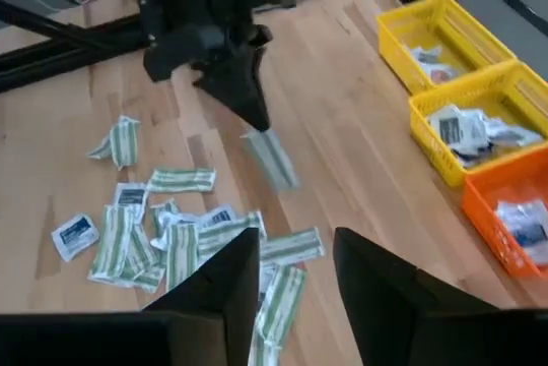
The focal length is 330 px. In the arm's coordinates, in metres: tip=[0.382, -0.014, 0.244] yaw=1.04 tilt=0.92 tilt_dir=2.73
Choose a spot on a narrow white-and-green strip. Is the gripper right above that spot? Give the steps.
Narrow white-and-green strip: at (276, 314)
Where the gripper would land: (320, 334)
Gap right in the picture: about -0.043 m
Gap up in the picture: about 0.019 m
Picture right, in the arm's axes = (cos(yaw), sin(yaw)) = (cos(1.04), sin(1.04)) = (0.506, 0.862)
Picture up, in the arm's axes = (-sin(yaw), cos(yaw)) = (-0.862, 0.506)
Move = gap right * picture right + gap up * picture up = -0.043 * (0.506, 0.862) + 0.019 * (-0.862, 0.506) = (-0.038, -0.027) m
Goal = tip + move = (0.382, -0.014) + (-0.038, -0.027) = (0.344, -0.041) m
Length of the move = sqrt((-0.038)^2 + (-0.027)^2) = 0.047 m
Lined up (within 0.02 m)? 0.047 >= 0.02, so no
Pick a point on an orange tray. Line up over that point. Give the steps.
Orange tray: at (544, 176)
Where the gripper would land: (320, 334)
Gap right in the picture: about 0.270 m
Gap up in the picture: about 0.163 m
Picture right, in the arm's axes = (cos(yaw), sin(yaw)) = (cos(1.04), sin(1.04)) = (0.506, 0.862)
Picture up, in the arm's axes = (-sin(yaw), cos(yaw)) = (-0.862, 0.506)
Move = gap right * picture right + gap up * picture up = 0.270 * (0.506, 0.862) + 0.163 * (-0.862, 0.506) = (-0.004, 0.315) m
Goal = tip + move = (0.382, -0.014) + (-0.004, 0.315) = (0.378, 0.301) m
Length of the move = sqrt((-0.004)^2 + 0.315^2) = 0.315 m
Lined up to begin with (within 0.02 m)? 0.315 >= 0.02, so no
